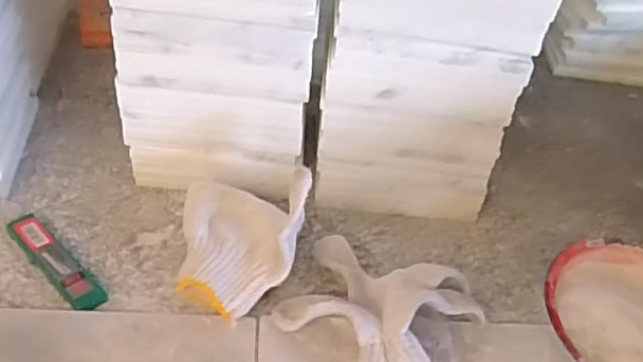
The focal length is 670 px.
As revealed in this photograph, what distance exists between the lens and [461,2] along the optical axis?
48.6 centimetres

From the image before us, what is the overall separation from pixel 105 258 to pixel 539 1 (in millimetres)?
392

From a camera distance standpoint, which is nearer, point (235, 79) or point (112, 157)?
point (235, 79)

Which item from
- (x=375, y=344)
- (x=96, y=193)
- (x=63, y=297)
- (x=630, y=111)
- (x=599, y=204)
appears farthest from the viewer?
(x=630, y=111)

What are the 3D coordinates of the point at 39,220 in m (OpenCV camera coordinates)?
(-0.239, 0.034, 0.566)

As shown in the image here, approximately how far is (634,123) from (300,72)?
459 millimetres

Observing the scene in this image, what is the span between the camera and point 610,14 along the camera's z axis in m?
0.811

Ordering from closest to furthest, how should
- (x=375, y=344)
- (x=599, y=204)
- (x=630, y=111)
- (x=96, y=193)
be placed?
(x=375, y=344) < (x=96, y=193) < (x=599, y=204) < (x=630, y=111)

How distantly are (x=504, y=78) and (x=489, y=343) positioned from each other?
0.205 m

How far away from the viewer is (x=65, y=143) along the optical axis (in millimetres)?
654

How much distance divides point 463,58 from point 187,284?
0.270 m

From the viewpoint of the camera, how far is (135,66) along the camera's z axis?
0.527 meters

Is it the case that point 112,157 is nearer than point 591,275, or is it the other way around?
point 591,275

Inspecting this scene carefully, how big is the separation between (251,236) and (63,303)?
150mm

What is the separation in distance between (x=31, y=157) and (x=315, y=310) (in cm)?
33.6

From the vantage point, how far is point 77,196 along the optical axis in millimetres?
598

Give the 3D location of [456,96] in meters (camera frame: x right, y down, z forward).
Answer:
(0.108, -0.067, 0.535)

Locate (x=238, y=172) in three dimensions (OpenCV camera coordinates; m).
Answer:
(-0.076, -0.008, 0.608)

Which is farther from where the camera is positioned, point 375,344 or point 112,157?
point 112,157

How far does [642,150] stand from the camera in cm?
73.6

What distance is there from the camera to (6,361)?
45.5cm

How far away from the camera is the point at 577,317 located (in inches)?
19.51

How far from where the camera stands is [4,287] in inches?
20.29
